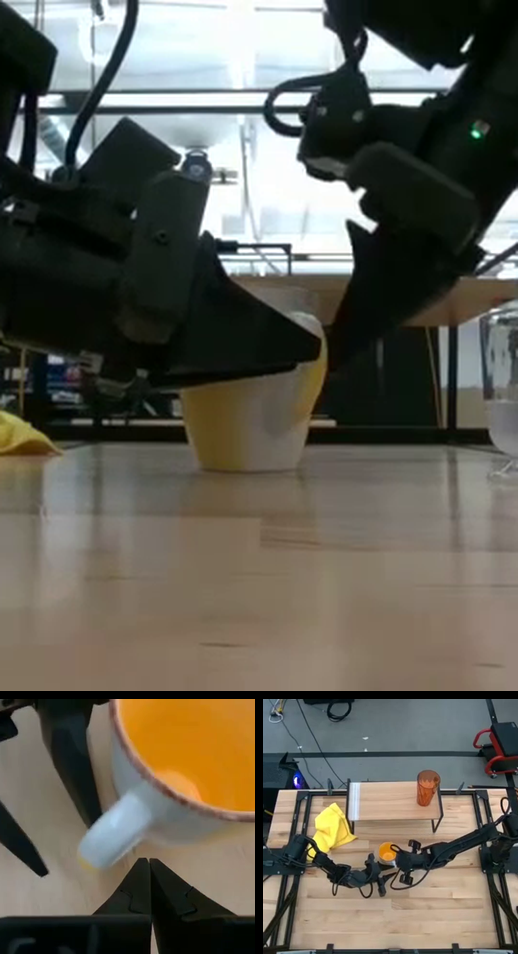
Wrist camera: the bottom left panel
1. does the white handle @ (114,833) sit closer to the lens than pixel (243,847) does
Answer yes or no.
yes
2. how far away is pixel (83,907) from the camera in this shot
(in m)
~0.155 m
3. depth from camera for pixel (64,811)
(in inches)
~6.8 in
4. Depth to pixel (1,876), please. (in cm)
~15.7 cm
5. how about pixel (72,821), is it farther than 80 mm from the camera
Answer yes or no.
yes
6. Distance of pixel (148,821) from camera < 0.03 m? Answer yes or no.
no
